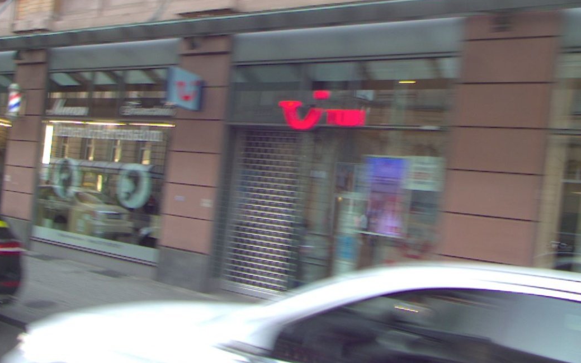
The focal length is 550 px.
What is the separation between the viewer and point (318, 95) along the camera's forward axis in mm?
7795

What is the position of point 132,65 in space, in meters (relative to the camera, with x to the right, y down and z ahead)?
(-2.65, -1.87, 9.48)

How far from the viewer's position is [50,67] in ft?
34.9

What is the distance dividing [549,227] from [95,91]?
7.72 meters

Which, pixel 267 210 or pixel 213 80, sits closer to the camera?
pixel 213 80

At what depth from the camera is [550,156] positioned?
597cm

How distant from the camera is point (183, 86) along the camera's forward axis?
320 inches

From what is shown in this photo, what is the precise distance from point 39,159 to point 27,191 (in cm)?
64

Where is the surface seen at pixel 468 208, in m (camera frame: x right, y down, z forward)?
(2.05, 0.31, 6.32)

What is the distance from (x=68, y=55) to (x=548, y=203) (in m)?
8.57

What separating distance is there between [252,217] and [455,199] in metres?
3.15

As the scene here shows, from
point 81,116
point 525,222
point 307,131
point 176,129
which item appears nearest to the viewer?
point 525,222

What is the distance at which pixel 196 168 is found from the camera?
8470mm

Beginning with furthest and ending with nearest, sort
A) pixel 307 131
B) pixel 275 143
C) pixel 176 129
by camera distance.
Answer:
pixel 176 129
pixel 275 143
pixel 307 131

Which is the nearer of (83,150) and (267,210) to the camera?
(267,210)

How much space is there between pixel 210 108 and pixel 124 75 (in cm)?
205

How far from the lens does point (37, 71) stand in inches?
424

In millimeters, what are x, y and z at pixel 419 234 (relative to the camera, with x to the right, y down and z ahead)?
(1699, 679, 7241)

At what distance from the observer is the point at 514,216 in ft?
19.9

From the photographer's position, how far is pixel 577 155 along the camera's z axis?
1423 cm

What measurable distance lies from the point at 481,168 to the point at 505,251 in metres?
0.93

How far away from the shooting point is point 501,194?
242 inches
